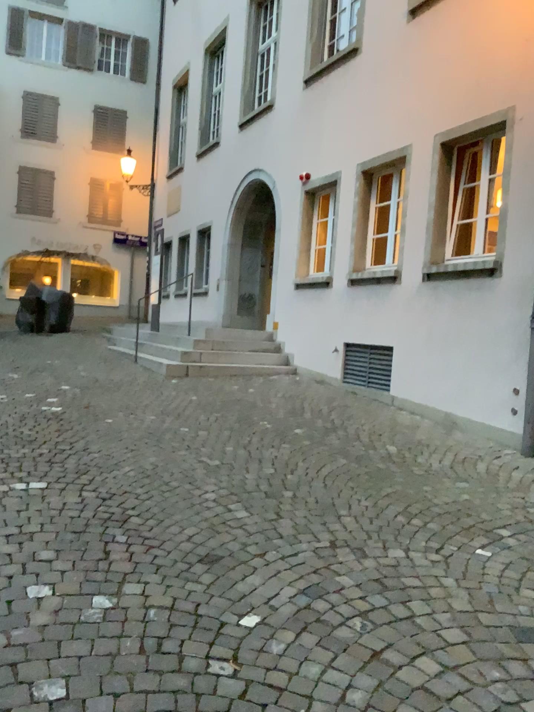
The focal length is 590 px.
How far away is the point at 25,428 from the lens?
15.5 feet

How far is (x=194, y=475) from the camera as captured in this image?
403 centimetres

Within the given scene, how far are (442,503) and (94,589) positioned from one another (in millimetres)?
2284

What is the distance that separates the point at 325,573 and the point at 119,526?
1110 millimetres

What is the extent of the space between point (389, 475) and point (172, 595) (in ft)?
7.28

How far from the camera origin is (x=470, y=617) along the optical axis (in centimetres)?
250

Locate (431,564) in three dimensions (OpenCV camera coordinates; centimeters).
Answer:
(82, 108, 295)

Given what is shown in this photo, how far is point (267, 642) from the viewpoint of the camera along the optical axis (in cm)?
223

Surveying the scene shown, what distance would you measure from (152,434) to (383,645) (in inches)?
118

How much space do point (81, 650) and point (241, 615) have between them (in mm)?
641

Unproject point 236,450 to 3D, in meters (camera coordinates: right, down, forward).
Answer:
(-0.23, 0.80, 4.64)

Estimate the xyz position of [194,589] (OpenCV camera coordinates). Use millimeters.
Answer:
(-308, 1044, 2561)

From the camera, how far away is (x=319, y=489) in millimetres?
3930

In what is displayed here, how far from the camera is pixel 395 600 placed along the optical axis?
2592 millimetres

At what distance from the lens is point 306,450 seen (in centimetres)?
475

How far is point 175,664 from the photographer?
205 centimetres

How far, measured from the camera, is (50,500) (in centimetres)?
337
